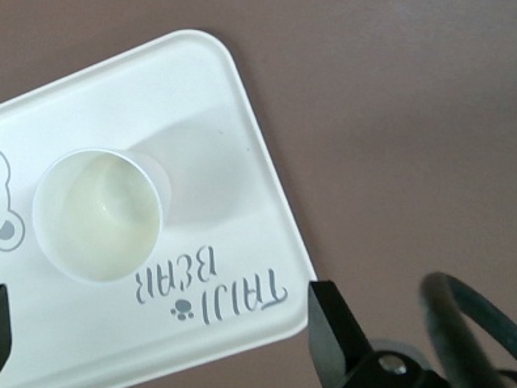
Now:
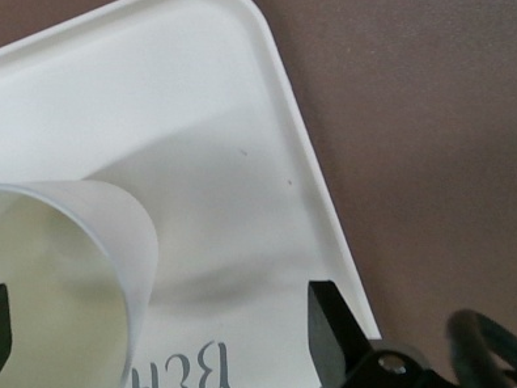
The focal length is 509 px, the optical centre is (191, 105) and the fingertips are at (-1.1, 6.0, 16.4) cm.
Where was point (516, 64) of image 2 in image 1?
[378, 76]
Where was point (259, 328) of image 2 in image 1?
[233, 237]
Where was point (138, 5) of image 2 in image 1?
[154, 47]
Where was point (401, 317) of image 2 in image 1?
[316, 232]
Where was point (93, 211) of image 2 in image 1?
[133, 170]
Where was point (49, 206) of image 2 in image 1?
[107, 168]
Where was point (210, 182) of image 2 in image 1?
[201, 151]
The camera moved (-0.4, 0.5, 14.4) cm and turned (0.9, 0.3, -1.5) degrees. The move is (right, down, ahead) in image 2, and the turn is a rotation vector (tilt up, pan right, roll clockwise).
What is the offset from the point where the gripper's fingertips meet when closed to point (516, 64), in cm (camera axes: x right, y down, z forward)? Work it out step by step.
In image 1: (378, 76)
Lens distortion: small
With the camera's turn undone = (378, 76) rotated by (-0.9, -0.3, 1.5) degrees = (375, 89)
Parallax in x = 375 - 516 = -141 px
Pixels from centre = 375 - 191 = 184 px
Depth = (focal length * move right - pixels from centre * move ahead) / parallax = (509 * (-0.4) - 184 * 14.4) / (-141) = (-203.6 - 2649.6) / (-141) = -2853.2 / (-141) = 20.2 cm
Right of the camera ≈ 13.1 cm
Down from the camera ≈ -1.6 cm
From the fingertips = (right, down, depth) - fingertips = (13.1, -1.6, 20.2) - (-1.1, 6.0, 16.4) = (14.2, -7.6, 3.8) cm
Between the fingers? no
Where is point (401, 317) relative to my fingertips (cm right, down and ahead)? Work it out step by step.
In image 1: (316, 232)
Lens distortion: small
With the camera's turn undone = (316, 232) rotated by (-0.9, -0.3, 1.5) degrees = (310, 244)
Parallax in x = 310 - 401 = -91 px
Pixels from centre = 310 - 191 = 119 px
Depth = (focal length * move right - pixels from centre * move ahead) / parallax = (509 * (-0.4) - 119 * 14.4) / (-91) = (-203.6 - 1713.6) / (-91) = -1917.2 / (-91) = 21.1 cm
Right of the camera ≈ 8.7 cm
Down from the camera ≈ 8.9 cm
From the fingertips = (right, down, depth) - fingertips = (8.7, 8.9, 21.1) - (-1.1, 6.0, 16.4) = (9.8, 2.9, 4.7) cm
Between the fingers? no
